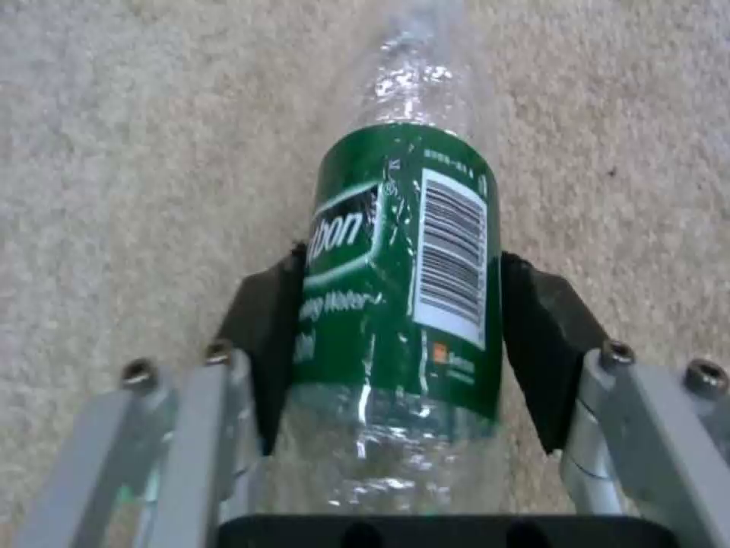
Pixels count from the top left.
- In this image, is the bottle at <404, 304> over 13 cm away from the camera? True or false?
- false
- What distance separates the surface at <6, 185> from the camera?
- 15.2 cm
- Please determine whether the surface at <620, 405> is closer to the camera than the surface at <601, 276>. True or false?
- true
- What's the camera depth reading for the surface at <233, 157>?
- 15.7 cm
